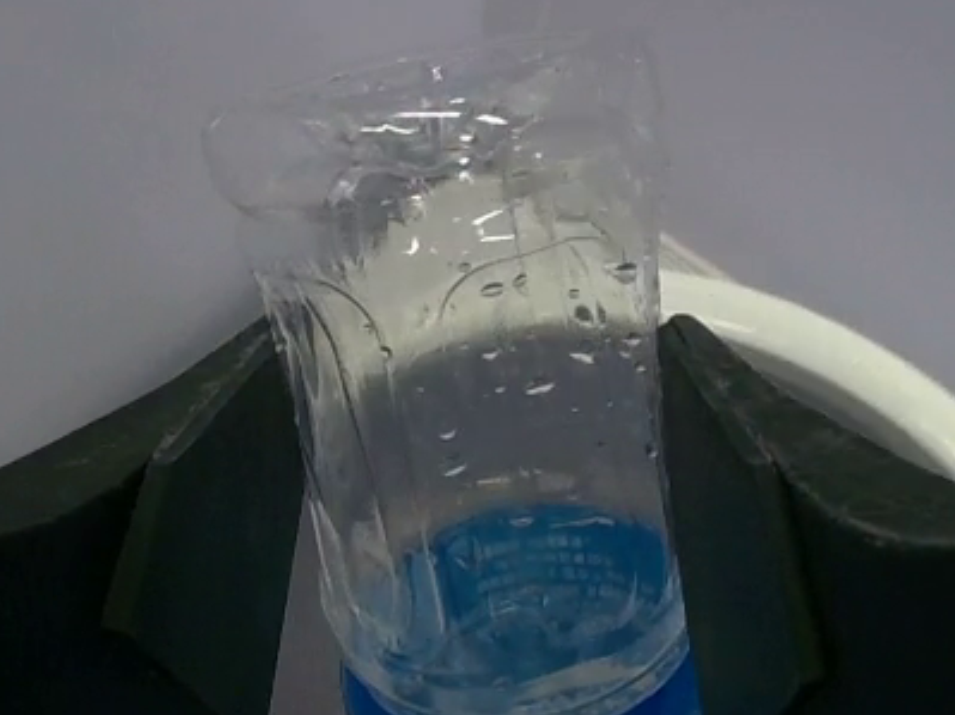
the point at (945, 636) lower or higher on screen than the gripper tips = lower
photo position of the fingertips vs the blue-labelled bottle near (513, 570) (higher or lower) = higher
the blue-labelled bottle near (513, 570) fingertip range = 0.039 m
